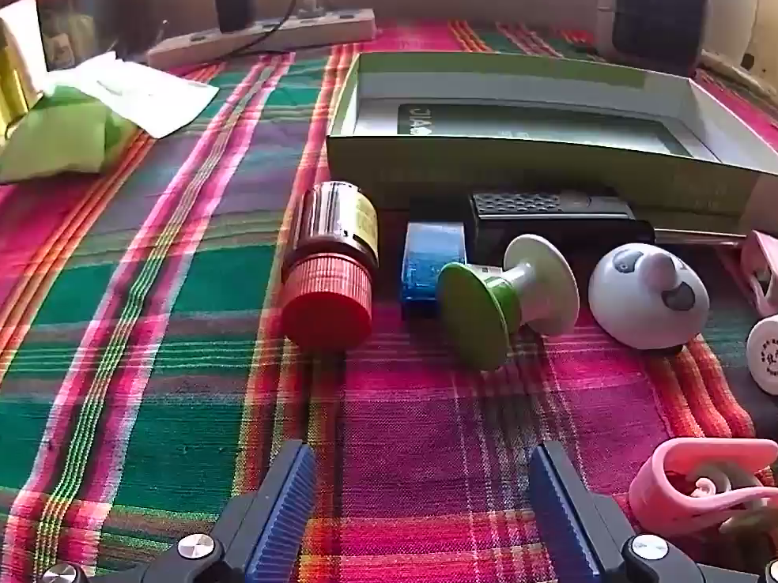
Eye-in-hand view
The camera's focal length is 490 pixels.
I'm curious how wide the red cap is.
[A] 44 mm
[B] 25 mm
B
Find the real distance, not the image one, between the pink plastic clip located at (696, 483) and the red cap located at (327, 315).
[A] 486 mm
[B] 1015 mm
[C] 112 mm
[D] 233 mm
C
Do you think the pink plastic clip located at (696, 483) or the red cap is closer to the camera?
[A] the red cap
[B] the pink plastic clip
B
